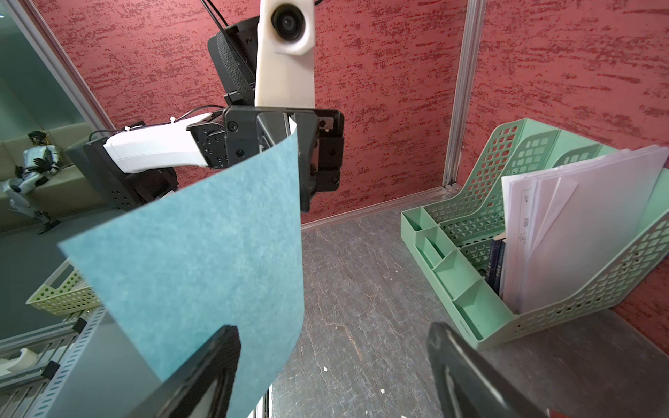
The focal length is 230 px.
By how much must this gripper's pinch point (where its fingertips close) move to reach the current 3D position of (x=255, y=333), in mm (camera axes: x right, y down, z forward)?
(-35, 5, 13)

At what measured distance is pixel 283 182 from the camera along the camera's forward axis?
0.107 m

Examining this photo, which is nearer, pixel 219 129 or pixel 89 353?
pixel 219 129

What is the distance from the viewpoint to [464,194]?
66.9 centimetres

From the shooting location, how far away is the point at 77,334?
0.628m

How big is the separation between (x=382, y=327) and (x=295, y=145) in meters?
0.518

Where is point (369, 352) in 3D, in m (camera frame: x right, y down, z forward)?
(0.082, 0.289, 0.490)

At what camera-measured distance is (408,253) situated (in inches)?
26.29

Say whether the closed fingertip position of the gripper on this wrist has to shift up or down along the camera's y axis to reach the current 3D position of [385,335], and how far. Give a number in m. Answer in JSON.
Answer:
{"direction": "down", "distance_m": 0.216}

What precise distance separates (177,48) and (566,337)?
1.017 m

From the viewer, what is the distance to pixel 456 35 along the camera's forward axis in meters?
0.668

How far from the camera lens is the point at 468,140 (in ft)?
2.629

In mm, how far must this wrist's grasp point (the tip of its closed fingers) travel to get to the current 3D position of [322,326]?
502

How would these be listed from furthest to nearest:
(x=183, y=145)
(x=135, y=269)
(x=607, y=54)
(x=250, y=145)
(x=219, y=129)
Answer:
(x=607, y=54) > (x=183, y=145) > (x=219, y=129) > (x=250, y=145) > (x=135, y=269)

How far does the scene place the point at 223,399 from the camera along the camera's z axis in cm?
8.6

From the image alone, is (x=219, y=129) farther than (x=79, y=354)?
No

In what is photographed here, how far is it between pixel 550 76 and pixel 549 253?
36.7 centimetres

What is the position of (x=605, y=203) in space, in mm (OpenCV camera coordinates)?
(450, -1, 383)

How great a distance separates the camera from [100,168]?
14.08 inches

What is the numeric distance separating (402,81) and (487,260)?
0.522 m

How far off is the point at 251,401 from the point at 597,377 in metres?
0.605

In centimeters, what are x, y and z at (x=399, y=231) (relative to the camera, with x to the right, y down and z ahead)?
(21.7, 7.8, 73.6)

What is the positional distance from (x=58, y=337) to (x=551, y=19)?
1381 millimetres

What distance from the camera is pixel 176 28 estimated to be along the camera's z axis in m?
0.538

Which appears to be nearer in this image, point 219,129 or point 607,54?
point 219,129

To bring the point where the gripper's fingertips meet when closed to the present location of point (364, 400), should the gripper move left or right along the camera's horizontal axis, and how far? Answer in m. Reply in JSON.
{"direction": "right", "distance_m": 0.062}

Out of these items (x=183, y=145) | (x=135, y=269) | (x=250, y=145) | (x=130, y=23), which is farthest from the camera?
(x=130, y=23)
